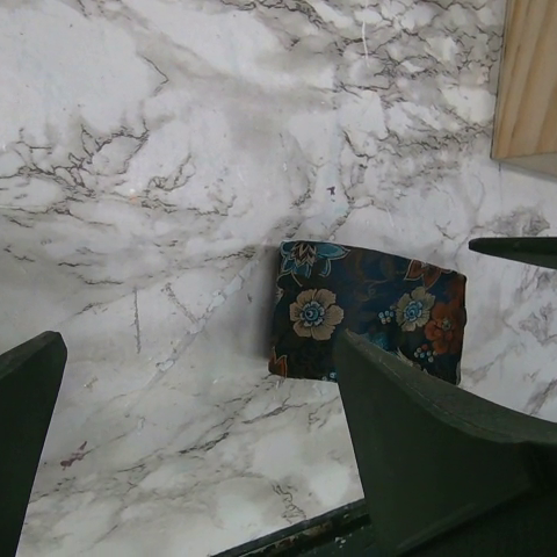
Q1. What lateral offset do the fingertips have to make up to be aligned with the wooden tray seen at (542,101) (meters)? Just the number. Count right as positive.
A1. +0.244

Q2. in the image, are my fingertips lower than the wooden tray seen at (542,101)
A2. yep

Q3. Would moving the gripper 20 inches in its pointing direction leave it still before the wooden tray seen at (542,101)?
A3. nope

